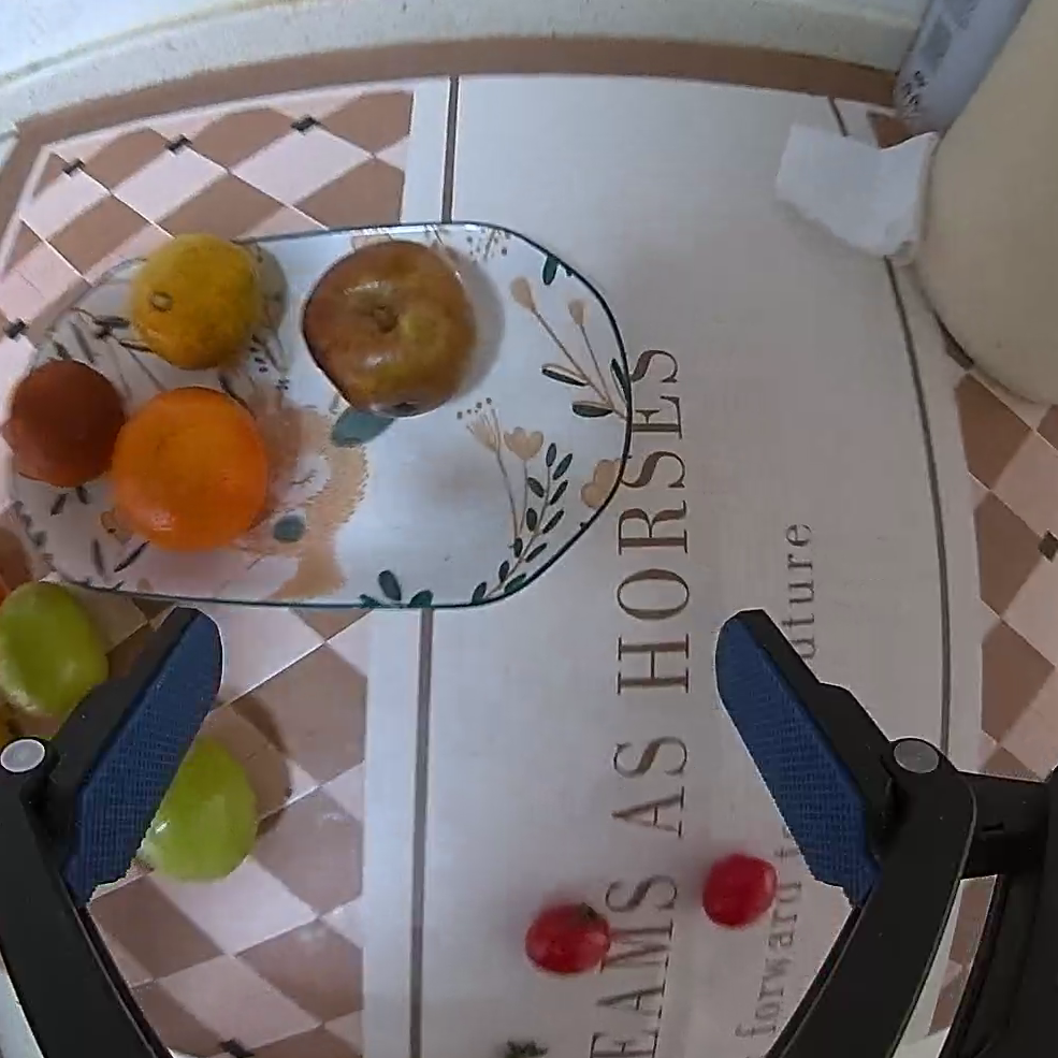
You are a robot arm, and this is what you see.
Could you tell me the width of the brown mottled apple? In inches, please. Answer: 2.2
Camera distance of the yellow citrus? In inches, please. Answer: 9.2
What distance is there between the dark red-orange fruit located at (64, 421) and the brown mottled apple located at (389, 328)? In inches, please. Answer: 5.4
